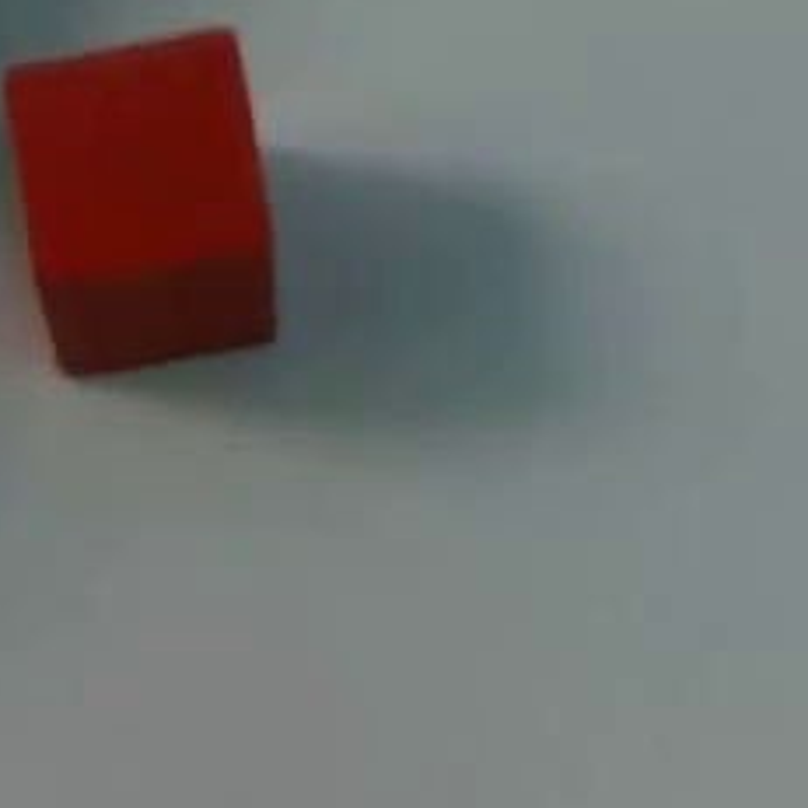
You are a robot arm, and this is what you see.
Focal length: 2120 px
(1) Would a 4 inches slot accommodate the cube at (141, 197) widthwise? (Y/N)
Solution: Y
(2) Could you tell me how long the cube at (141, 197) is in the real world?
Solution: That's around 2.7 inches.
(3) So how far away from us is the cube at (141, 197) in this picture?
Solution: Its depth is about 16.5 inches.
